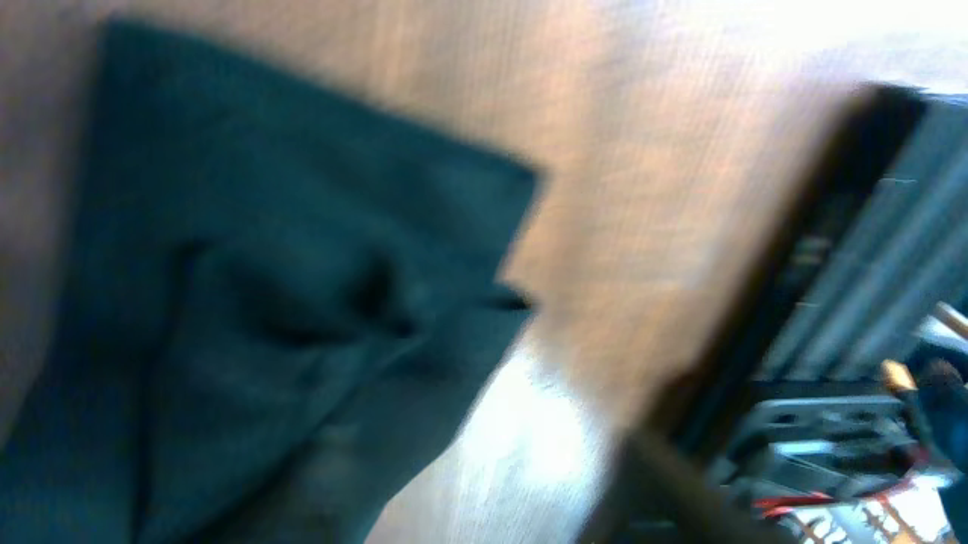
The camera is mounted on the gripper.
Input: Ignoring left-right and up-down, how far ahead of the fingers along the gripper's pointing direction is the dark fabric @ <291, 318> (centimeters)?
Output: 5.7 cm.
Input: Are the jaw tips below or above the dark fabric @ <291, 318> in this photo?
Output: Below.
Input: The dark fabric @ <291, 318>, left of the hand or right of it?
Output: Left.
